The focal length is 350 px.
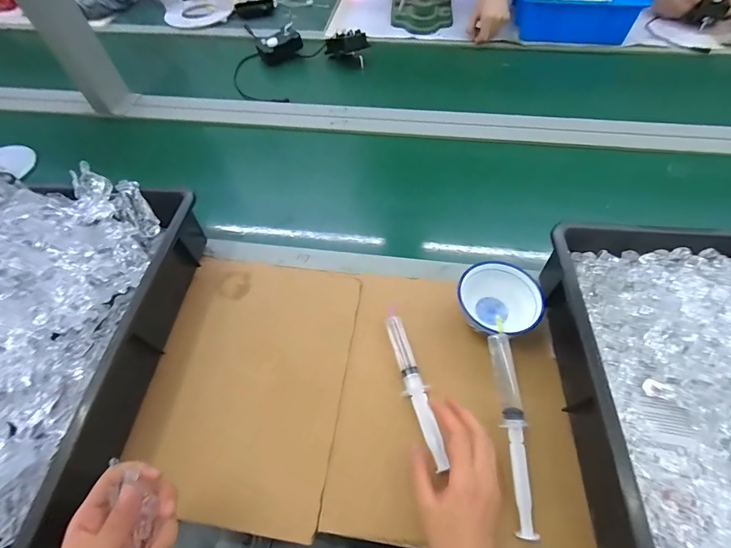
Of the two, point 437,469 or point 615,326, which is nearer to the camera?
point 437,469

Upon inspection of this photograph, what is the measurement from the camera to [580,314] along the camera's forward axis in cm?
36.8

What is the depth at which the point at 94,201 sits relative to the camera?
0.463m

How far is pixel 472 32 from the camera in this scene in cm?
90.3

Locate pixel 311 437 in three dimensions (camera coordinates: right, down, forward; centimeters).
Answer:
(-6.0, 18.2, 39.1)

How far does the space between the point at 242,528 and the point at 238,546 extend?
24.9 centimetres

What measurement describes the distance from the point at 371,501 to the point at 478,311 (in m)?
0.251

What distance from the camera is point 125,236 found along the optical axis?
46.4 cm

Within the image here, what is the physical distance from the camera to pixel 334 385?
0.422 meters

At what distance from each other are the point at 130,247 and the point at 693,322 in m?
0.695

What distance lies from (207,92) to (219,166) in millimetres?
280

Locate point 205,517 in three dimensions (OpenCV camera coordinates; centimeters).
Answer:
(-15.9, 24.3, 35.0)

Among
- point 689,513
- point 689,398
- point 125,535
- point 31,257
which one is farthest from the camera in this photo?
point 31,257

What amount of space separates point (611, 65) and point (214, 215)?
52.26 inches

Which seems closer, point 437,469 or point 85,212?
point 437,469

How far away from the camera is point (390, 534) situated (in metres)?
0.340

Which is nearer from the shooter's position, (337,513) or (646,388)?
(337,513)

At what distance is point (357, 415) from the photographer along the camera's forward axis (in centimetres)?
39.8

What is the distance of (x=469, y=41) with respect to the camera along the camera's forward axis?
2.941ft

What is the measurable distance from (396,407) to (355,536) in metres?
0.127

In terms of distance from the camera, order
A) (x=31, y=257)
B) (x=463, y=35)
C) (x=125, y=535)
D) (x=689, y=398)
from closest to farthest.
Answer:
(x=125, y=535), (x=689, y=398), (x=31, y=257), (x=463, y=35)

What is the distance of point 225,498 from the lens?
0.361 meters

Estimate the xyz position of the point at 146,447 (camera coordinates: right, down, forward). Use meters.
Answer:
(-0.239, 0.190, 0.385)
